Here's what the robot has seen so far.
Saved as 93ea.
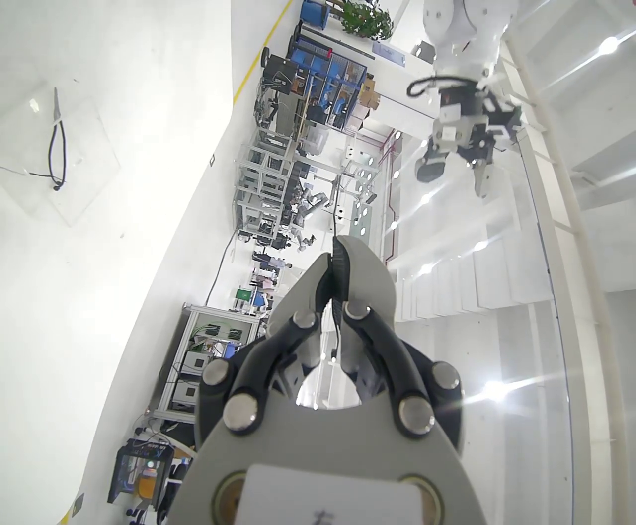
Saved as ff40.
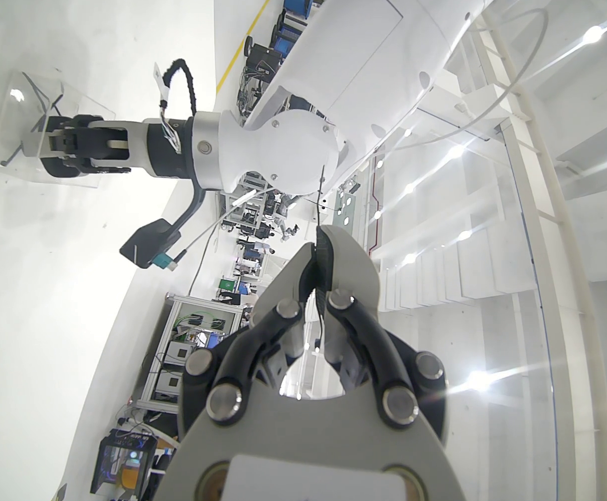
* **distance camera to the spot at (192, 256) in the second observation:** 378 centimeters
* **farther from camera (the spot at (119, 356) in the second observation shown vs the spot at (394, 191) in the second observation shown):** the spot at (394, 191) in the second observation shown
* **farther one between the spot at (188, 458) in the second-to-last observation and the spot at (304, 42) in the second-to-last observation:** the spot at (304, 42) in the second-to-last observation
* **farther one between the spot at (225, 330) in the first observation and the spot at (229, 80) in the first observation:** the spot at (225, 330) in the first observation
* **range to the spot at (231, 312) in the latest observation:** 321 centimeters
